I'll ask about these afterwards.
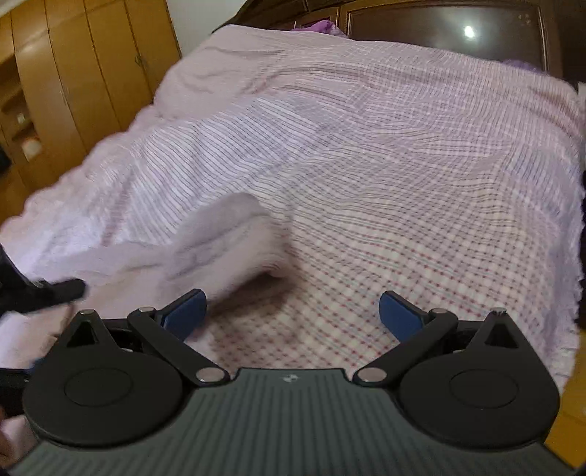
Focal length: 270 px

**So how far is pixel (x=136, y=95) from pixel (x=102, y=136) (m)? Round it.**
approximately 0.6m

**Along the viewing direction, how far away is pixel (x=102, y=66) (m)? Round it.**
approximately 2.0m

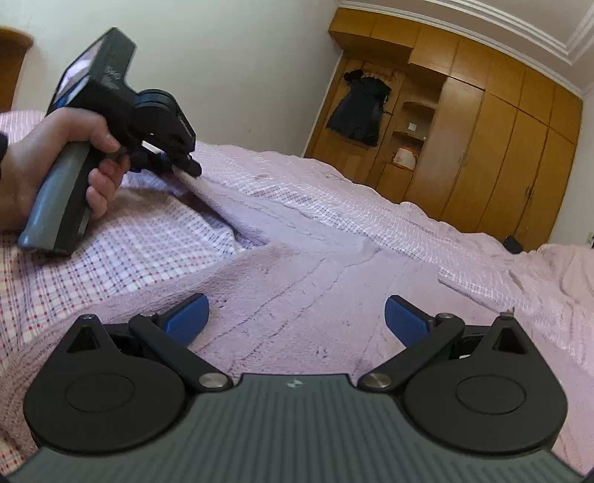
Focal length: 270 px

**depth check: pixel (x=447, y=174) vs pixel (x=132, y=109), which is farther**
pixel (x=447, y=174)

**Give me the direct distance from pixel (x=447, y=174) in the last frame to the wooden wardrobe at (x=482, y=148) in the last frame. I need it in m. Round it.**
approximately 0.6m

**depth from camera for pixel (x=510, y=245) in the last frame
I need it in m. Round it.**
approximately 2.4m

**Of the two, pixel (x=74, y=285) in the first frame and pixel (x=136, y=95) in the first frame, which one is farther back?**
pixel (x=136, y=95) in the first frame

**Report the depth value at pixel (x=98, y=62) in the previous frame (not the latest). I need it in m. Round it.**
approximately 2.0m

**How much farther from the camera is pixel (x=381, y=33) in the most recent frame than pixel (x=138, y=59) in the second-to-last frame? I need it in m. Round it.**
0.6m

